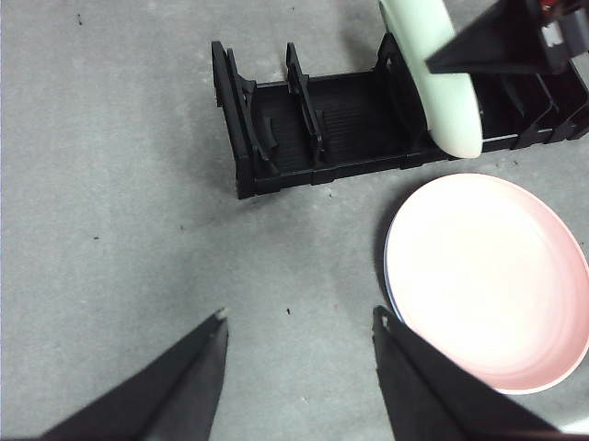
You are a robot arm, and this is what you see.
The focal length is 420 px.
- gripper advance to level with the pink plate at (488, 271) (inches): 10.2
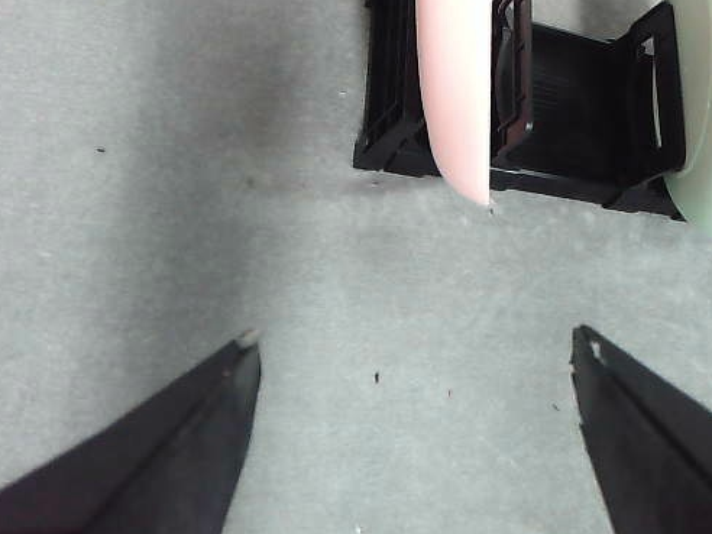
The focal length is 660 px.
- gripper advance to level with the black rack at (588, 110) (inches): 13.0
